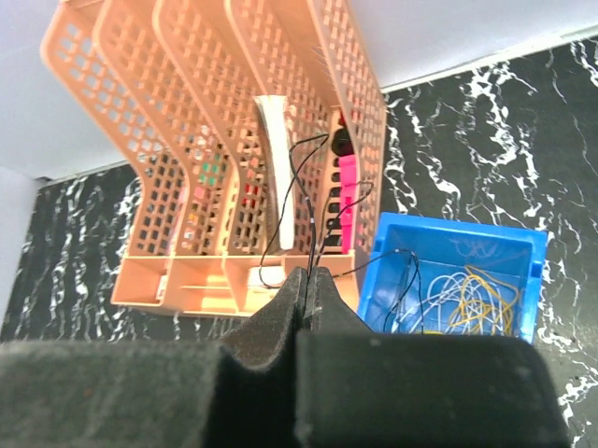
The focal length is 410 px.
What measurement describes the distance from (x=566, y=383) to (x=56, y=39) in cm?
66.1

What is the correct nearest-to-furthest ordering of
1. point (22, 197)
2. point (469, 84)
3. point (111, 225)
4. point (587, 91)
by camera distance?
point (587, 91) < point (469, 84) < point (111, 225) < point (22, 197)

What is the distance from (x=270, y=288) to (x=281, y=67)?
0.858ft

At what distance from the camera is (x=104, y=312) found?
2.178ft

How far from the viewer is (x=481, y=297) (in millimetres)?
428

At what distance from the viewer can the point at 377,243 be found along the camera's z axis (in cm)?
39.7

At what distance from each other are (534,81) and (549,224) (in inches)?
7.91

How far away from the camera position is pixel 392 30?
52.7cm

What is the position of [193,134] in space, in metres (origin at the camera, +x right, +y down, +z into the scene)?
(-0.144, -0.123, 0.574)

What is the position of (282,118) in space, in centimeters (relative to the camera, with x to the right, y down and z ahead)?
(-1.4, -9.8, 37.7)

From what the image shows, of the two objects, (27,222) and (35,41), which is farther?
(27,222)

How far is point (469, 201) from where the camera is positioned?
0.48 meters

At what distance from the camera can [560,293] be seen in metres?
0.41

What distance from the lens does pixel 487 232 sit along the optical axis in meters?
0.35

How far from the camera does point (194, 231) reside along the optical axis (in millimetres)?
593

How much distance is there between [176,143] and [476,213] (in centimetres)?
39.0

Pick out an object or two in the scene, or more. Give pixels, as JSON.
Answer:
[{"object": "thin black cable", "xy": [284, 201]}]

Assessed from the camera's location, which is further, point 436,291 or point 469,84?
point 469,84
